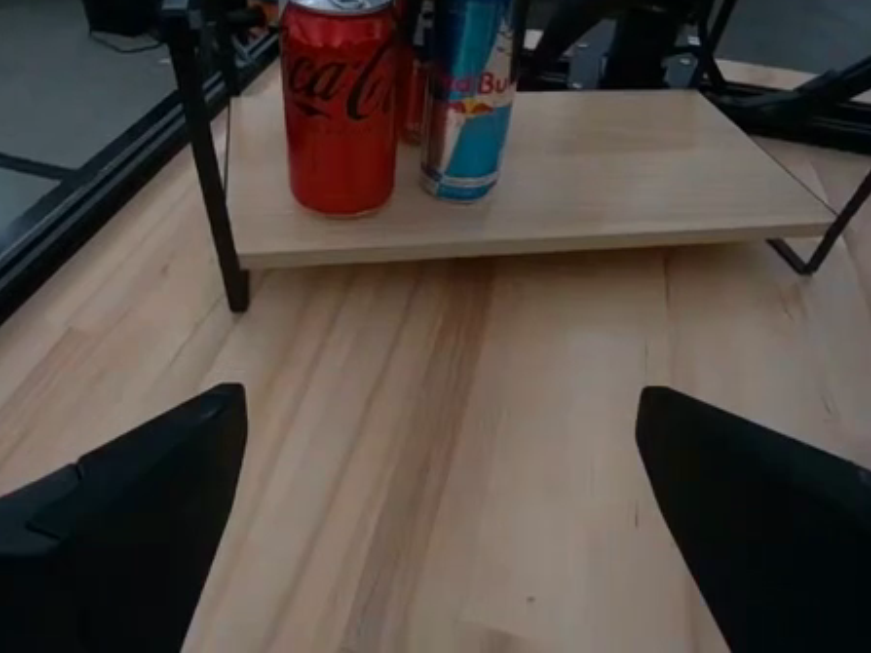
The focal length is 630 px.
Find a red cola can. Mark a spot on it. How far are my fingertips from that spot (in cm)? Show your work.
Where the fingertips would meet: at (450, 418), depth ≈ 11.0 cm
Red cola can: at (338, 28), depth ≈ 30.8 cm
Forward = object depth − fingertip depth = 30.8 − 11.0 = 19.8 cm
Right of the fingertips ≈ -3.6 cm
Down from the fingertips ≈ -15.6 cm
Distance = √(forward² + right² + down²) = √(19.8² + (-3.6)² + (-15.6)²) = 25.5 cm
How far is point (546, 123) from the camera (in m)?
0.49
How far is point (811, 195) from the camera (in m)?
0.44
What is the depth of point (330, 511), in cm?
29.7
